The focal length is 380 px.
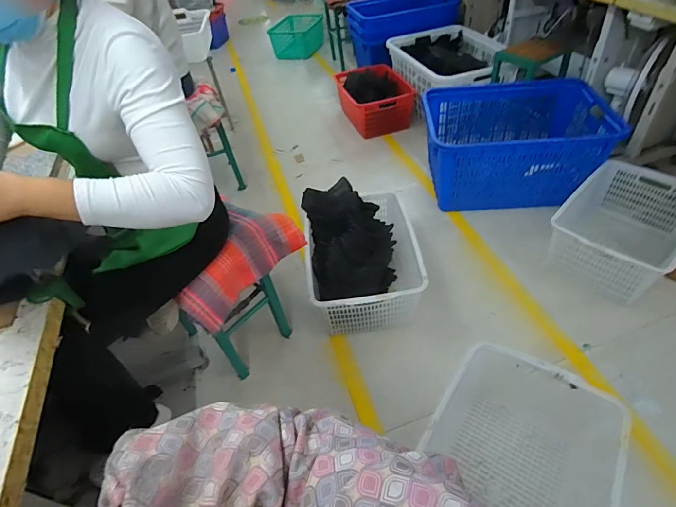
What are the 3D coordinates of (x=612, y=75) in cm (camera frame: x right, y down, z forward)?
(127.3, -82.7, 170.1)

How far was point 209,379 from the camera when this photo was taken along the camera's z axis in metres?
1.342

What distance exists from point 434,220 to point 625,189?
31.26 inches

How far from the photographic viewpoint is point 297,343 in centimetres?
140.1

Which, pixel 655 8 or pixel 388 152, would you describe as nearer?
pixel 655 8

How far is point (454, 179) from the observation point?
1598 mm

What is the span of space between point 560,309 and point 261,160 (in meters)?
1.705

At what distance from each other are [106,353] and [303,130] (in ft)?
5.858

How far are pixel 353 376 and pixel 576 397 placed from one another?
0.657 m

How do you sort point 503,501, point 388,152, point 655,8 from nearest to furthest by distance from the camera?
point 503,501
point 655,8
point 388,152

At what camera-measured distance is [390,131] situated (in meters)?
2.229

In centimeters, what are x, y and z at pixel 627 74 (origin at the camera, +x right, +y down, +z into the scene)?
(131.1, -81.2, 165.7)

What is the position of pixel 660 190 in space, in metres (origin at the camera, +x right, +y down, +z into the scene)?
(1.257, -0.246, 1.415)

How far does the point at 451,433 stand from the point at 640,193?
124.7 centimetres

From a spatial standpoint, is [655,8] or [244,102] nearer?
[655,8]

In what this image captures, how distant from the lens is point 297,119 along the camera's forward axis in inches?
99.32

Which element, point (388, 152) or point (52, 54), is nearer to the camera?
point (52, 54)

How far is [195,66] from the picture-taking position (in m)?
1.998

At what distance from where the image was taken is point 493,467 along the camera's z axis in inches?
40.45

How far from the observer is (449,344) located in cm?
111.9

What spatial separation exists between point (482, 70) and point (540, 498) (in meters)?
1.809

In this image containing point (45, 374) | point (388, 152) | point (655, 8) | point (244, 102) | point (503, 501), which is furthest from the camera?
point (244, 102)

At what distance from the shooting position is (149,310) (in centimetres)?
107.3
